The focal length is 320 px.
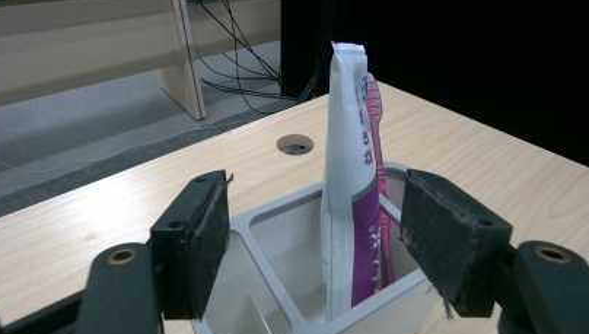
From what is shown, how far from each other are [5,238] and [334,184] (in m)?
0.326

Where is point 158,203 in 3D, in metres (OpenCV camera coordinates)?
(-0.145, 0.039, 0.333)

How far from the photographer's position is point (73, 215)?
0.317m

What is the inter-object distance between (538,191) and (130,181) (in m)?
0.460

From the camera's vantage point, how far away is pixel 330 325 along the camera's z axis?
0.404ft

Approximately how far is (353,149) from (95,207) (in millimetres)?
298

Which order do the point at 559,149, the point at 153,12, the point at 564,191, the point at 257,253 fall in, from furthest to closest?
1. the point at 153,12
2. the point at 559,149
3. the point at 564,191
4. the point at 257,253

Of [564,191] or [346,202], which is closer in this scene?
[346,202]

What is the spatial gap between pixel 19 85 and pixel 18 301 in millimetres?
1289

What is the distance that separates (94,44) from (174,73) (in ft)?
1.607

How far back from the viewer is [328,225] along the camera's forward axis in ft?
0.565

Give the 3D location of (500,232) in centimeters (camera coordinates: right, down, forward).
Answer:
(4.4, 1.4, 6.7)

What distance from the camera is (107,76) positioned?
4.349ft

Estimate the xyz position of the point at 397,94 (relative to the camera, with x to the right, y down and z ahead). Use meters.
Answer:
(0.175, -0.124, 0.540)

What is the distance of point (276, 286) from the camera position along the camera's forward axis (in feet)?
0.453

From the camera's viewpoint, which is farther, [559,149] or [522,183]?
[559,149]

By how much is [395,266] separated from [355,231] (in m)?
0.042

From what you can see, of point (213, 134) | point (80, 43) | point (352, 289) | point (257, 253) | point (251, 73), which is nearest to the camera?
point (257, 253)

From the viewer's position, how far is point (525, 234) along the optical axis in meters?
0.307

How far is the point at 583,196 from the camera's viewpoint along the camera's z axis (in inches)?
13.65

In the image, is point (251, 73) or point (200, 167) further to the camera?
point (251, 73)

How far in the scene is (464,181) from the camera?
1.195ft

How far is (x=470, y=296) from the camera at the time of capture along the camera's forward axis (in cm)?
7.2
